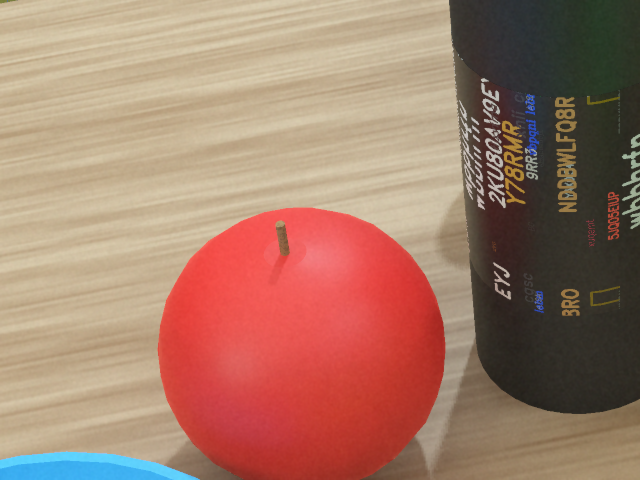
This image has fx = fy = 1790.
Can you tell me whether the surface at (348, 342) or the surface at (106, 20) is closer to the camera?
The surface at (348, 342).
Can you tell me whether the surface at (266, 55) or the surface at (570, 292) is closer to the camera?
The surface at (570, 292).
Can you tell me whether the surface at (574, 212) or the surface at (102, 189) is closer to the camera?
The surface at (574, 212).
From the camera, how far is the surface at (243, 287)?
46.1cm.
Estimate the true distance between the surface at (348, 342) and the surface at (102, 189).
17.8cm.
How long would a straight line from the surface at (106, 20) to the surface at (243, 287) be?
24.6cm.
